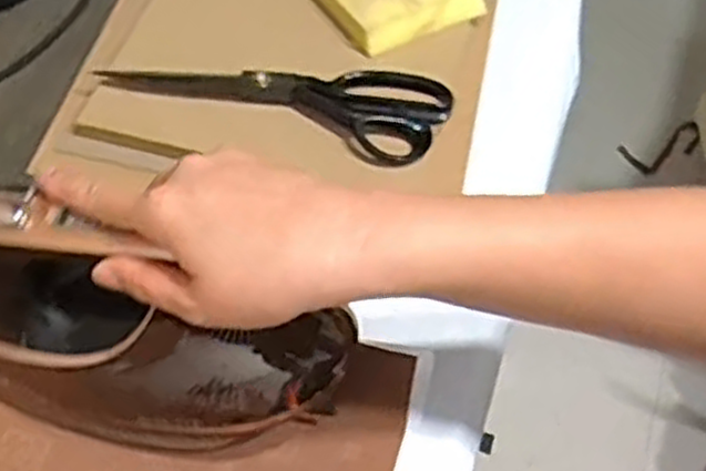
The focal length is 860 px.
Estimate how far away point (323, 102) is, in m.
0.595
